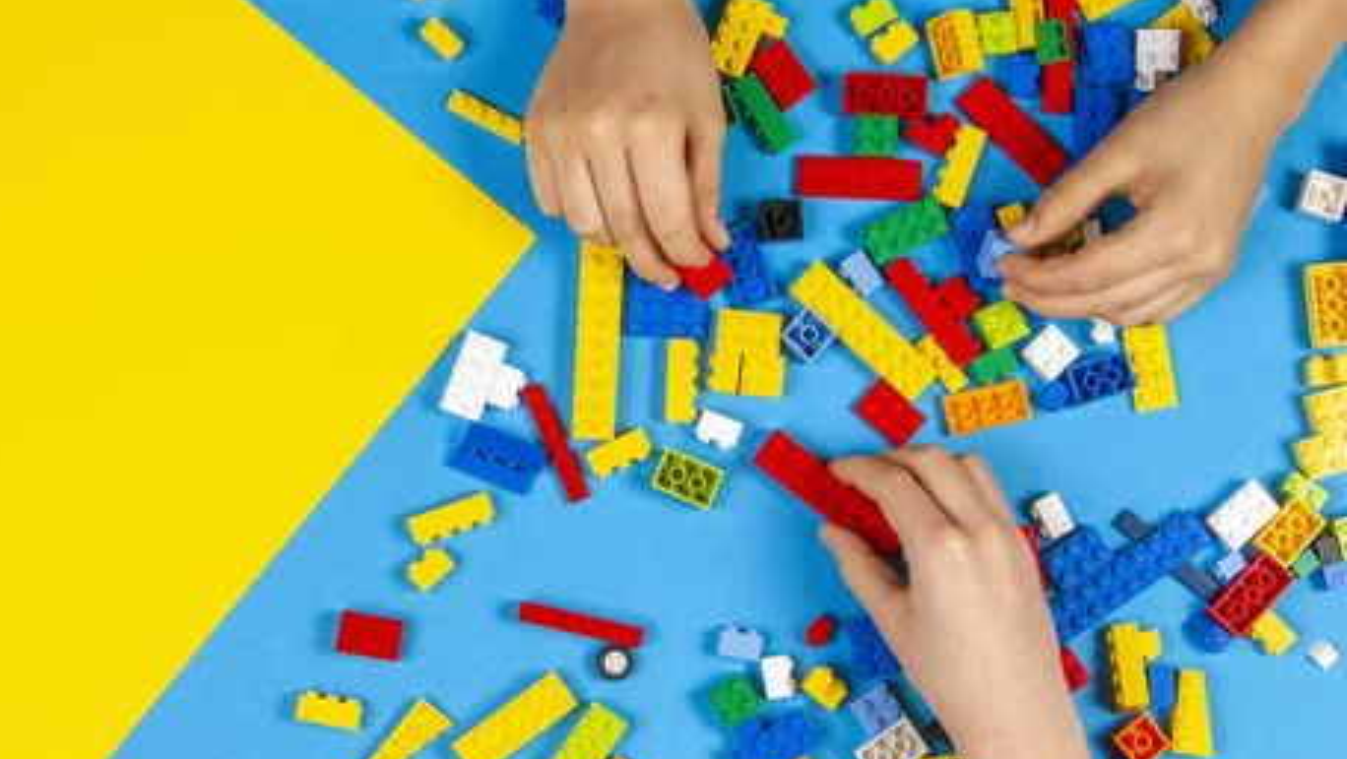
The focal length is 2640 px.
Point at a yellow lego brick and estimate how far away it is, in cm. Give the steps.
Position in the image: (598, 341)
Endpoints: (592, 438), (601, 249)
Size in pixels = √((601 − 592)² + (438 − 249)²) = 189 px
Real size ≈ 6.4 cm
Distance = focal length × real size / size in pixels = 2640 × 6.4 / 189 = 89.4 cm
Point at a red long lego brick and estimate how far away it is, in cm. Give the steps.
Position in the image: (825, 491)
Endpoints: (763, 444), (896, 547)
Size in pixels = √((896 − 763)² + (547 − 444)²) = 168 px
Real size ≈ 5.7 cm
Distance = focal length × real size / size in pixels = 2640 × 5.7 / 168 = 89.6 cm
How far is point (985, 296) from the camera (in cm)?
89.2
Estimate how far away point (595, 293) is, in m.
0.885
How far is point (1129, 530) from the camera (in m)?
0.892
